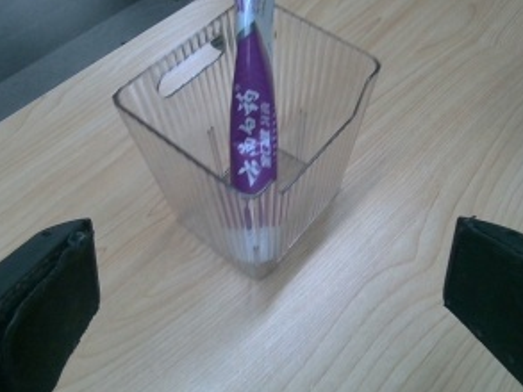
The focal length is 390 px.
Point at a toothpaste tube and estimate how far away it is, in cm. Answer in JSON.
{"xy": [252, 134], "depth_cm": 20.6}
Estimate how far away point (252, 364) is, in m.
0.23
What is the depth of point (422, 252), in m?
0.25
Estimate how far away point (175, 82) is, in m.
0.22
